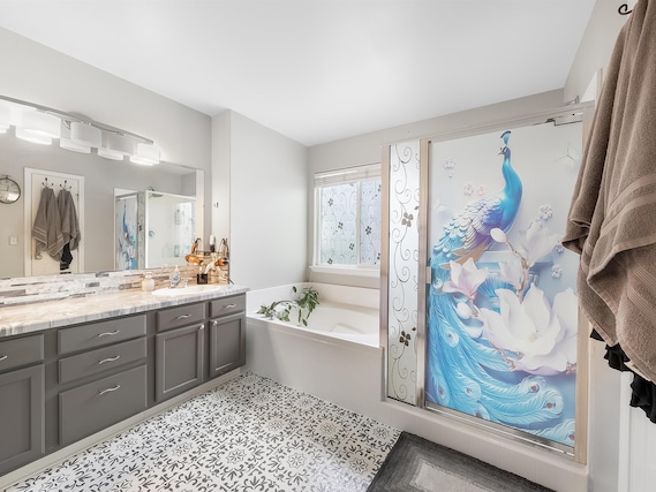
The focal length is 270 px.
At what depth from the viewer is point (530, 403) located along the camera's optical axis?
1.46 meters

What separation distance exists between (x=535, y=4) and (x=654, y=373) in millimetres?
1892

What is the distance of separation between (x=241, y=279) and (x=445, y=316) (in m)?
2.07

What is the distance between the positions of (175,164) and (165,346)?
1682 millimetres

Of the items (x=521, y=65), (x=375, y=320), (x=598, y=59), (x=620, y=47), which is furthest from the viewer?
(x=375, y=320)

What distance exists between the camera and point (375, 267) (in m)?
3.29

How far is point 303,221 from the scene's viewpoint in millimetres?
3769

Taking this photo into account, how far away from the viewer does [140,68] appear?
2.19 meters

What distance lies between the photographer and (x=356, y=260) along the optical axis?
3467 mm

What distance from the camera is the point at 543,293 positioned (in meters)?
1.40

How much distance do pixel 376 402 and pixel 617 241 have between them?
5.93ft

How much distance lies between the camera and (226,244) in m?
2.81

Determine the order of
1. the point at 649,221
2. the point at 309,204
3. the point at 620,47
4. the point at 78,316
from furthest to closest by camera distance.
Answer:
the point at 309,204 → the point at 78,316 → the point at 620,47 → the point at 649,221

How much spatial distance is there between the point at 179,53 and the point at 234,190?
1.18m

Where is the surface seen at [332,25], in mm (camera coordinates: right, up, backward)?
(34, 1339, -1658)

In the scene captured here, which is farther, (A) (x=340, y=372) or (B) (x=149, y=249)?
(B) (x=149, y=249)

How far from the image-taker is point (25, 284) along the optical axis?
1907 mm

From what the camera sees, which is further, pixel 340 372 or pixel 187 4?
pixel 340 372

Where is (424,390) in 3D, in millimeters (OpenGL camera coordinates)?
(648, -956, -1786)

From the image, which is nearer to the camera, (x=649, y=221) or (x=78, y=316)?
(x=649, y=221)

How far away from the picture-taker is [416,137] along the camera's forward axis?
1774 mm

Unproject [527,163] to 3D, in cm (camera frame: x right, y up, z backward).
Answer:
(108, 45, -143)

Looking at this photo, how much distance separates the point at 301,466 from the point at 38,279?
7.05 feet
